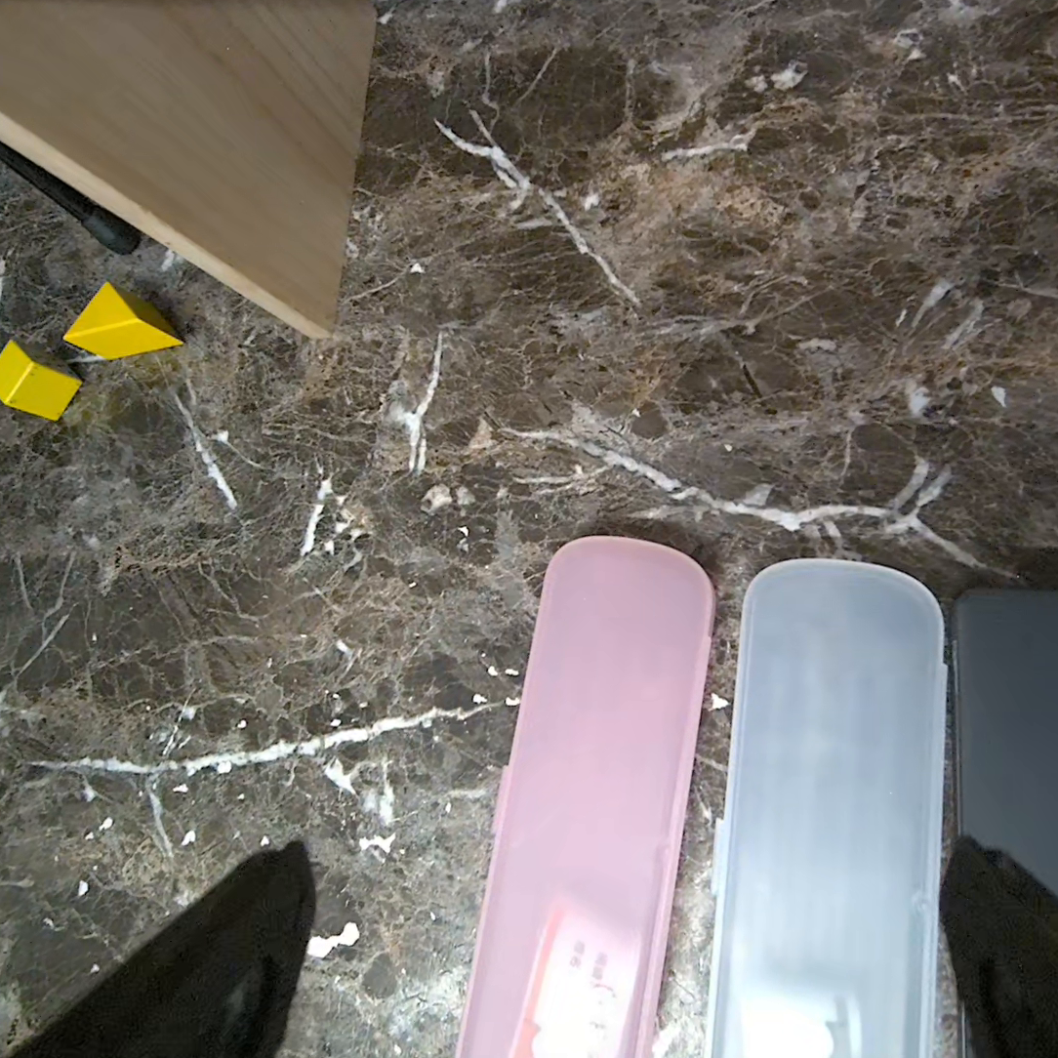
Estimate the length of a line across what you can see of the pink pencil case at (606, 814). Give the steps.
True size ≈ 7.6 cm
Endpoints: (498, 797), (682, 826)
Size in the image = √((682 − 498)² + (826 − 797)²) = 186 px
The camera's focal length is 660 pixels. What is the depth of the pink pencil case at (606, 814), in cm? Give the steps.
Distance from the camera = focal length × true size / size in the image = 660 × 7.6 / 186 = 27.0 cm
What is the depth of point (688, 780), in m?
0.26
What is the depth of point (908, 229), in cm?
29.0
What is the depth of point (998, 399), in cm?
26.7
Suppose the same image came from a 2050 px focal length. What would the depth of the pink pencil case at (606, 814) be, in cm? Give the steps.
Distance from the camera = focal length × true size / size in the image = 2050 × 7.6 / 186 = 83.8 cm
